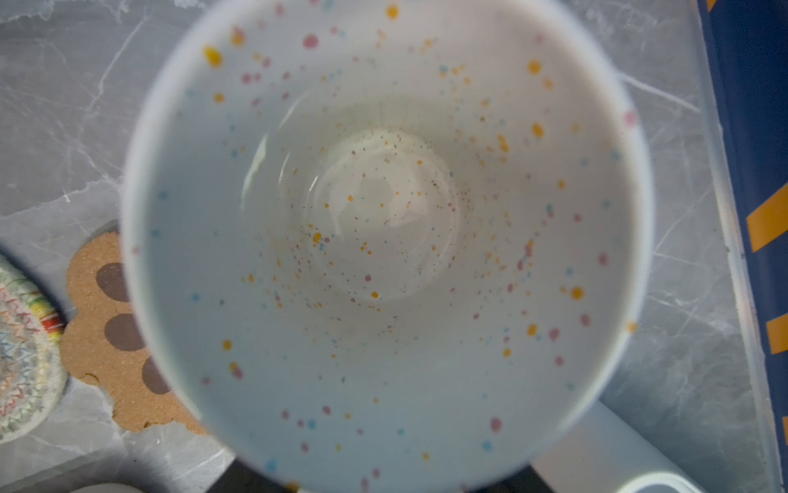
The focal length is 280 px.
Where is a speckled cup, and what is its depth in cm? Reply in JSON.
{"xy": [390, 208], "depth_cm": 13.3}
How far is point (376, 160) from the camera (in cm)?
12.9
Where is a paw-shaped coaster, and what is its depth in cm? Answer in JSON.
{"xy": [105, 355], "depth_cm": 15.1}
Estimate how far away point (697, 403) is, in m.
0.172
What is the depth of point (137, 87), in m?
0.140
